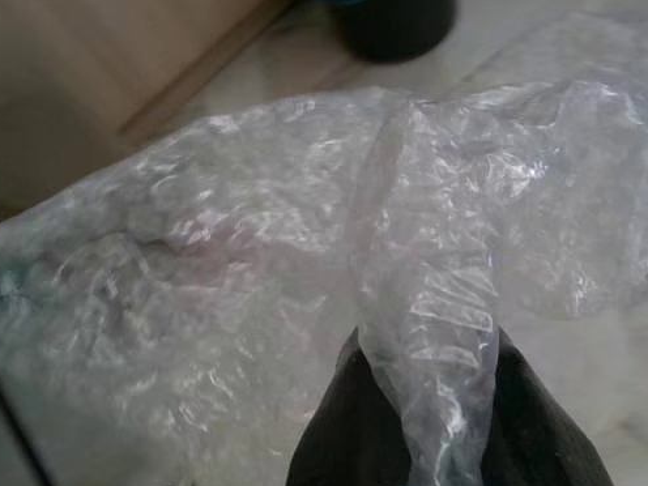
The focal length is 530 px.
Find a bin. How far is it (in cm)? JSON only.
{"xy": [399, 11], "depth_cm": 85.3}
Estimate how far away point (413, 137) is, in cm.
9.0
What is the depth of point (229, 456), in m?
0.135
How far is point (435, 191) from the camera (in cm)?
8.3
